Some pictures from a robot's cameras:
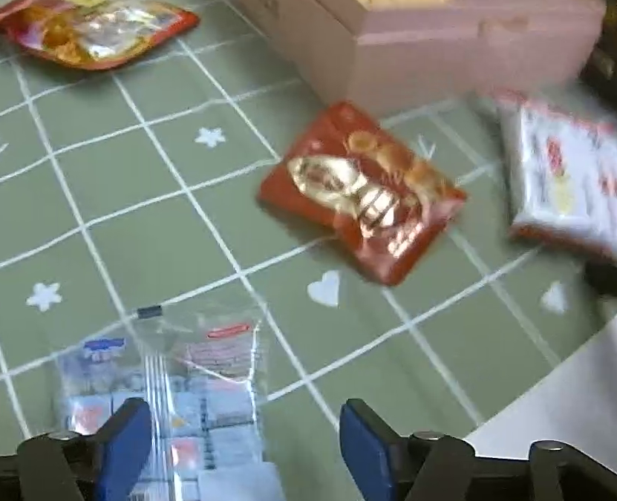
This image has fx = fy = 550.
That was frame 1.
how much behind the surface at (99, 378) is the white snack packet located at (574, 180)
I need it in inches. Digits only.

3

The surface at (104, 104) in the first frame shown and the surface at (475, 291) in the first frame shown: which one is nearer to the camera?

surface at (475, 291) in the first frame shown

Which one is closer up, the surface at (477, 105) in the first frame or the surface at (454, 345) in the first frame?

surface at (454, 345) in the first frame

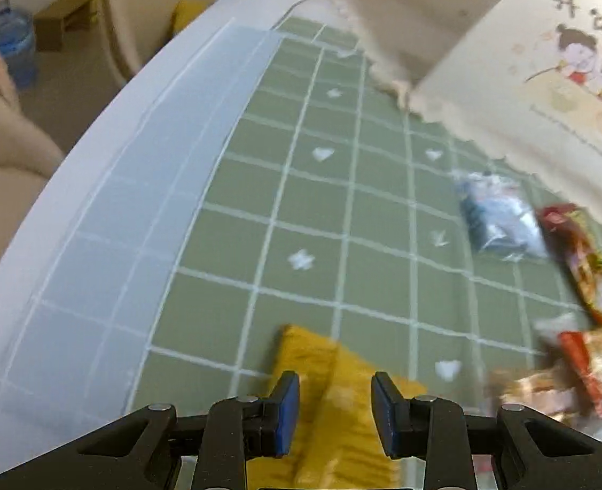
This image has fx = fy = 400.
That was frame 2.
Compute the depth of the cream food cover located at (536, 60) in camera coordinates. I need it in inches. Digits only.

14

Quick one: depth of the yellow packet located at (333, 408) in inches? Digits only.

7

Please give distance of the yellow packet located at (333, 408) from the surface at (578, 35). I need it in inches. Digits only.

18

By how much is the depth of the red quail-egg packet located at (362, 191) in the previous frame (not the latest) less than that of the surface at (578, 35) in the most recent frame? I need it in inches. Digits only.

4

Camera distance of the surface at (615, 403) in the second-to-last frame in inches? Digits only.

8

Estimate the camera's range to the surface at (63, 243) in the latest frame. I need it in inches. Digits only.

8

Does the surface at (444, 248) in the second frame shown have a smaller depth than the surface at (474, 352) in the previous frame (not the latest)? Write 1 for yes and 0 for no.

0

